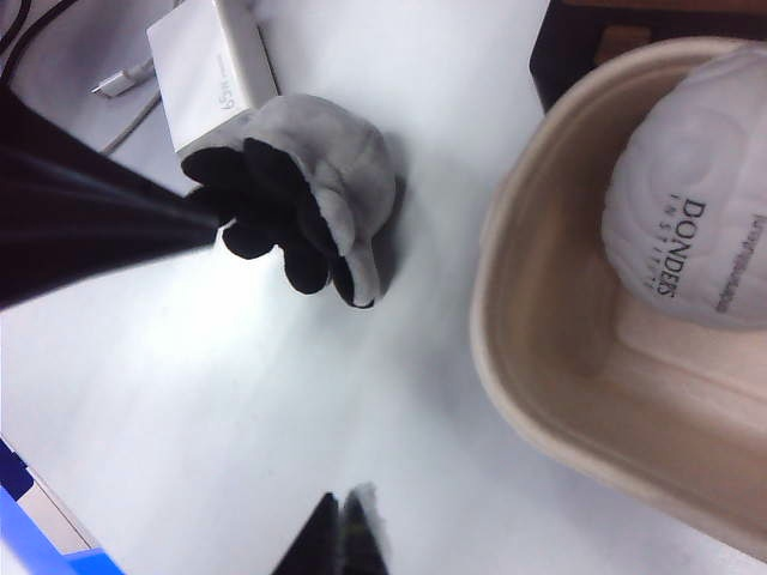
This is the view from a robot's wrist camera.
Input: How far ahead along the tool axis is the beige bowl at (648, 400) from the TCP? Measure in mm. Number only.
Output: 69
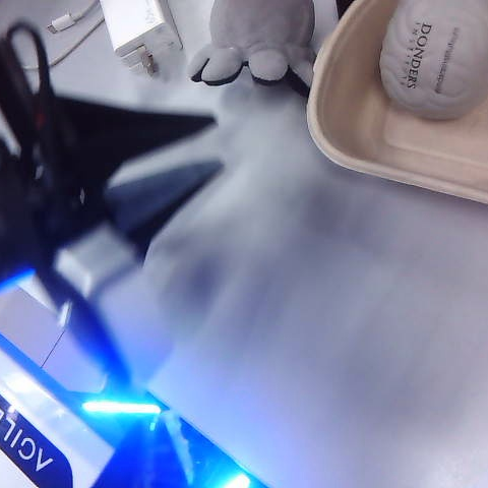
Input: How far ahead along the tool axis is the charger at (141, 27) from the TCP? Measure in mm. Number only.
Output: 291
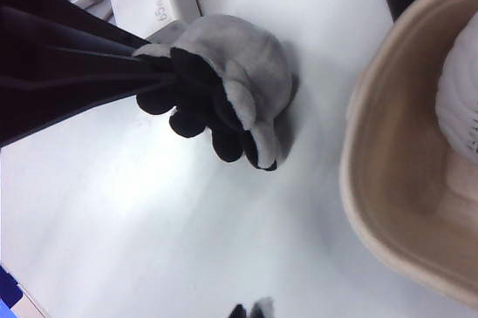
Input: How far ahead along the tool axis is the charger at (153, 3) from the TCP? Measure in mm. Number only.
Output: 177
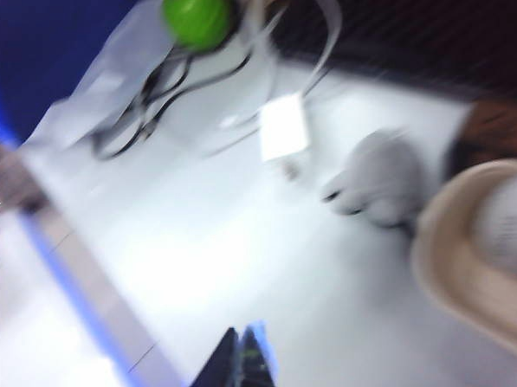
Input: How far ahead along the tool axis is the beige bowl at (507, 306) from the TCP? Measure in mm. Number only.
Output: 122
